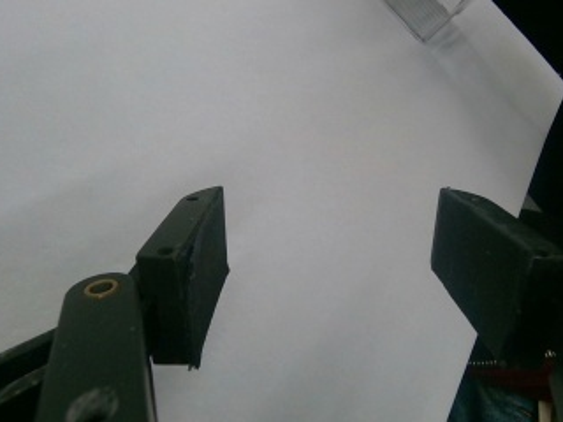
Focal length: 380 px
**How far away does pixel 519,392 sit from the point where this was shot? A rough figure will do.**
9in

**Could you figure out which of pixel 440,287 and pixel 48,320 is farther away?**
Pixel 440,287

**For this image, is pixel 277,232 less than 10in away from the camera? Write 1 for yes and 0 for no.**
1

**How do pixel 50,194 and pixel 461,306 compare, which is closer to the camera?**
Pixel 461,306

